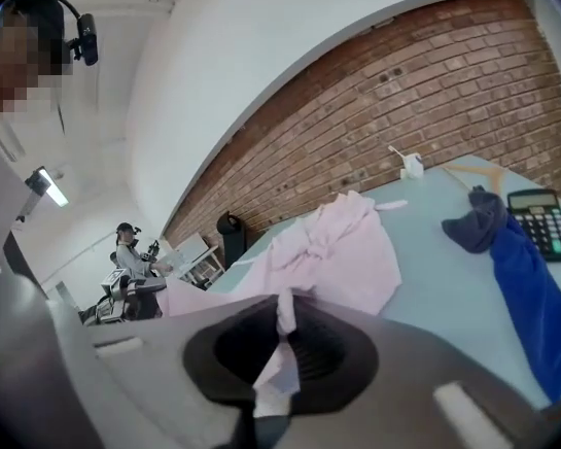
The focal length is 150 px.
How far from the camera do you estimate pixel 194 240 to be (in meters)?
1.756

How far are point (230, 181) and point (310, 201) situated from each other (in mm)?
671

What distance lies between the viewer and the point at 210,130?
2.768 feet

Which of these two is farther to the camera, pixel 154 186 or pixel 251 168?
pixel 154 186

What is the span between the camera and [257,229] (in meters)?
1.283

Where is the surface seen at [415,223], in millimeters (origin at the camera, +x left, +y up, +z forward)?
(-341, -1, 318)

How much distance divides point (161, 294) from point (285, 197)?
32.68 inches

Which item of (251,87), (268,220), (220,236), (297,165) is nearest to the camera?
(251,87)

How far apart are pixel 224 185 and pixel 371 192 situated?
1.075 m

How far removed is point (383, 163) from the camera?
60.9cm

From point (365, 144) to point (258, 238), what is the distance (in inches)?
41.43

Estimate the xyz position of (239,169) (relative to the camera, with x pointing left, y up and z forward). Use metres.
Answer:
(0.300, 0.398, 1.071)

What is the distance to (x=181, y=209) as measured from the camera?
192.7 centimetres

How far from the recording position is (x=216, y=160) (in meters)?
1.137

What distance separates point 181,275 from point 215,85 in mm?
1711

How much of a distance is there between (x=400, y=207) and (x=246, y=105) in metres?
0.816

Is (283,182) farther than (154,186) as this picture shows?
No

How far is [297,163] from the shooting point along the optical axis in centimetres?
83.1

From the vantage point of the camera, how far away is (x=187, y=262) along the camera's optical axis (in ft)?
5.525

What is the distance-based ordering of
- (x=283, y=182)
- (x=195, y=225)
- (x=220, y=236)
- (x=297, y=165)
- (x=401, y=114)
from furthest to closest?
(x=195, y=225)
(x=220, y=236)
(x=283, y=182)
(x=297, y=165)
(x=401, y=114)

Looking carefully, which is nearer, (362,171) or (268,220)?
(362,171)

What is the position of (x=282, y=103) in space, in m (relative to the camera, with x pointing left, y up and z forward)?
(-0.007, 0.641, 0.695)

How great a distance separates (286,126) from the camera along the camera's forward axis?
75.3cm
